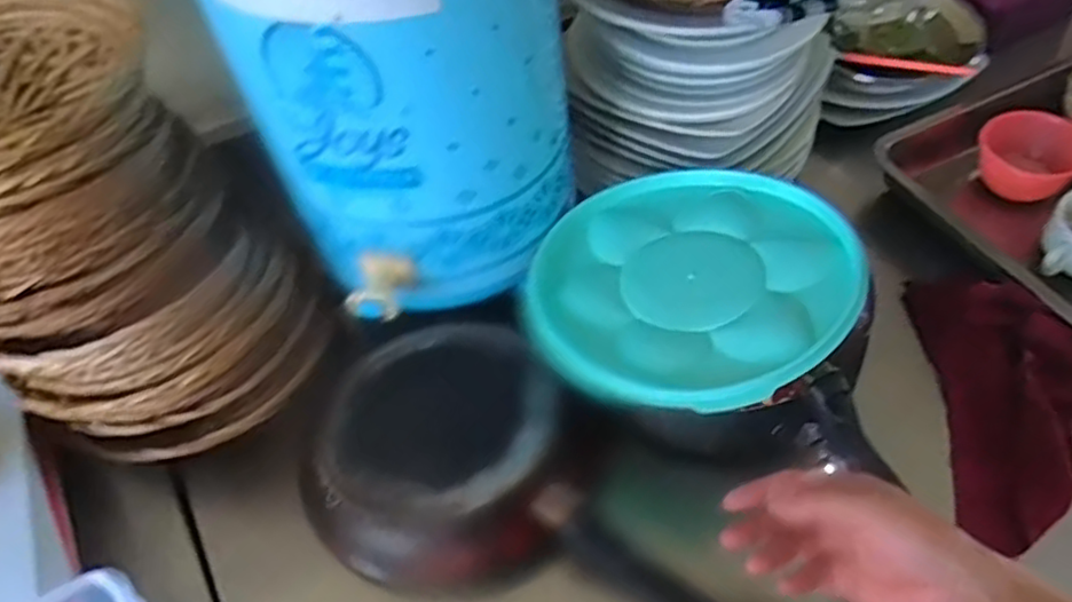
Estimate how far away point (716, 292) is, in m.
0.545
